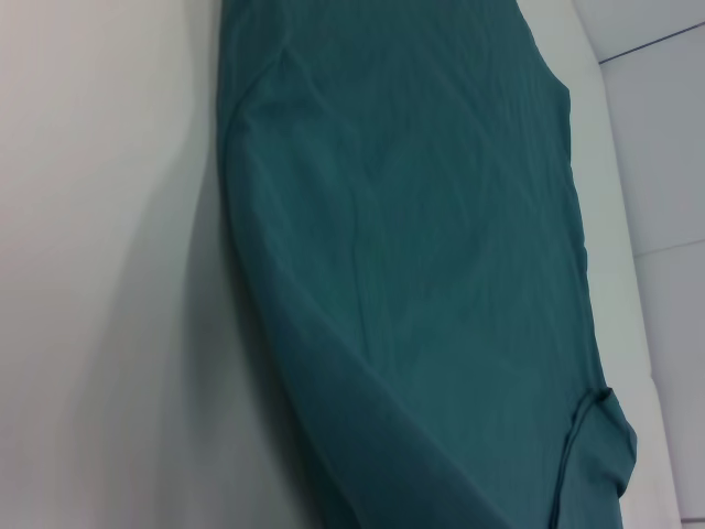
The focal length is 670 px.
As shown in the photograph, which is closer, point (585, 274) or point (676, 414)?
point (585, 274)

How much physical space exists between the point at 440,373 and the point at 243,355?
14.6cm

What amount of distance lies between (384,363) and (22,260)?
0.544ft

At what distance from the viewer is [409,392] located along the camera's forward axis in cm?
30.4

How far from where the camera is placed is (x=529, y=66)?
68.6 cm

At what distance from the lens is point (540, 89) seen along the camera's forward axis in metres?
0.70

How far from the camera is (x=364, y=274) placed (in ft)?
0.96

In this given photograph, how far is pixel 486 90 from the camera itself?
0.54m

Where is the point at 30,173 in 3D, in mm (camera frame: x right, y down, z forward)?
(-78, -24, 168)

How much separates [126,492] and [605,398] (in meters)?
0.48

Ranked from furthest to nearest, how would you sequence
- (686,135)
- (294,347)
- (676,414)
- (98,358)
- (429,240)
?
(686,135)
(676,414)
(429,240)
(294,347)
(98,358)

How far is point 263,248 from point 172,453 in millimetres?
74

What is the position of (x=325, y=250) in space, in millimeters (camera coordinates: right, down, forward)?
(-8, -7, 268)

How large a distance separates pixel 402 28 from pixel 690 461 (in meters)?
0.72

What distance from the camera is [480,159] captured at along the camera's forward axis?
1.574 ft

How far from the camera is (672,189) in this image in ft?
3.39

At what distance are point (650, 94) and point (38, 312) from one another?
3.815 ft

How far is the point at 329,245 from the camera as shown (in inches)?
10.73

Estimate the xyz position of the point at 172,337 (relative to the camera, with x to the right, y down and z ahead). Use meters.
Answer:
(-0.050, 0.020, 0.194)

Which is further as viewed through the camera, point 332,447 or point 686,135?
point 686,135

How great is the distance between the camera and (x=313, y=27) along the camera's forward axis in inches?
12.17

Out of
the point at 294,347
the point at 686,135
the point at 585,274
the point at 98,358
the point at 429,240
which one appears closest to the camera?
the point at 98,358

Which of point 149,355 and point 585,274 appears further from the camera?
point 585,274
